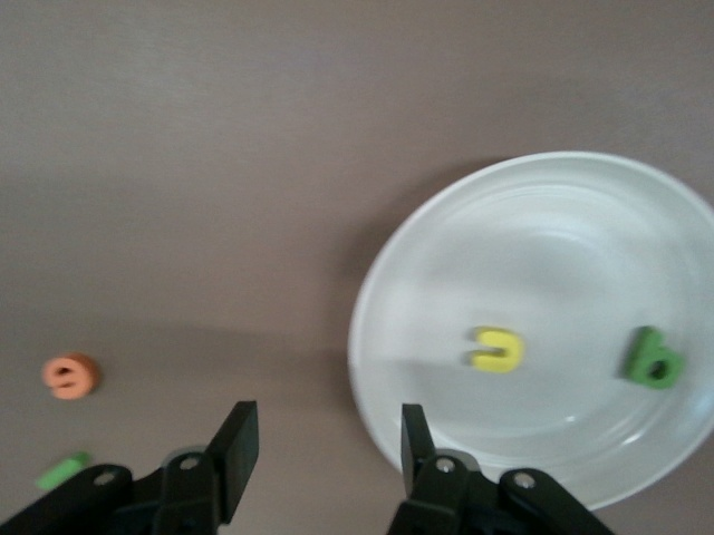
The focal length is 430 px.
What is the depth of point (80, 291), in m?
0.242
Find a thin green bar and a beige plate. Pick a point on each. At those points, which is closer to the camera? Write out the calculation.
Thin green bar: at (64, 469), depth ≈ 26.1 cm
Beige plate: at (581, 223), depth ≈ 22.1 cm
Compare the depths: 22.1 < 26.1
Closer: beige plate
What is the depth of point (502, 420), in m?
0.248
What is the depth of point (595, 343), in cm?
23.8
